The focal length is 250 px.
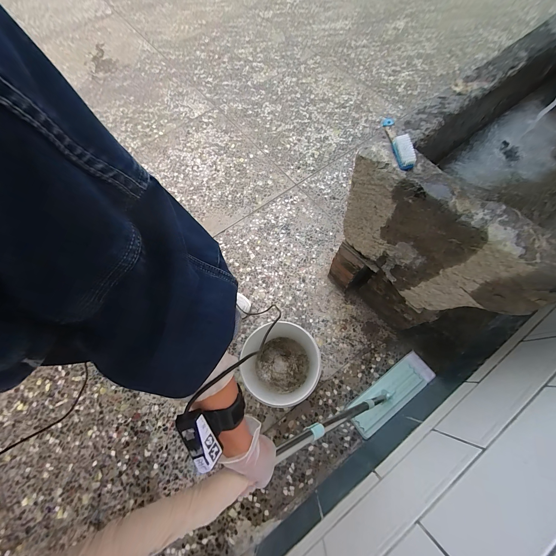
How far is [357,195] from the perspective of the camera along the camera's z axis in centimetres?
66.7

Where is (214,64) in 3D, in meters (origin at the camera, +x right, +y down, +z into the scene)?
(-0.492, -1.655, 1.914)

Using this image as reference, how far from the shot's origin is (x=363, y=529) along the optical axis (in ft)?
1.774

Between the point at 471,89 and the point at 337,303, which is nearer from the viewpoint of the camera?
the point at 471,89

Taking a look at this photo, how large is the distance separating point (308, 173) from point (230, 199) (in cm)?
48.7

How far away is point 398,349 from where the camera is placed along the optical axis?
105.1 centimetres

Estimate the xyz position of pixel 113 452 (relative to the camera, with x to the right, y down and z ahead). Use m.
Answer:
(-0.654, 0.695, 0.984)

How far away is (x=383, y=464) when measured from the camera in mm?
703

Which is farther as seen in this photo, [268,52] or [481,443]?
[268,52]

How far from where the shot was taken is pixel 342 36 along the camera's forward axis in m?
2.098

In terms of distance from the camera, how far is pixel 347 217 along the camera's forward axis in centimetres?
77.6

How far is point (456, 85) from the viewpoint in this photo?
2.023ft

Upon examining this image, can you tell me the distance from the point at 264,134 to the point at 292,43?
44.62 inches

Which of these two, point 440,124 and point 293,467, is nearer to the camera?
point 440,124

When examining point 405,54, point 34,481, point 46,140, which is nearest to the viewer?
point 46,140

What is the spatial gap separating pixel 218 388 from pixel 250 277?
3.031 feet

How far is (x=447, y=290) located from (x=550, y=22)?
84.7 centimetres

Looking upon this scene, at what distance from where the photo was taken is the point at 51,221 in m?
0.130

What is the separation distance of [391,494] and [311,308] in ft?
2.223

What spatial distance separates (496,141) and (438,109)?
0.976ft

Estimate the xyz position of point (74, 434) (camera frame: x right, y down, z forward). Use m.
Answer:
(-0.842, 0.647, 1.021)

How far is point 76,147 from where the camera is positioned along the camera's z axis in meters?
0.127

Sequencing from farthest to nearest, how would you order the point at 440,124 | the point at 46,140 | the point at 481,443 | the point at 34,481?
the point at 34,481
the point at 440,124
the point at 481,443
the point at 46,140
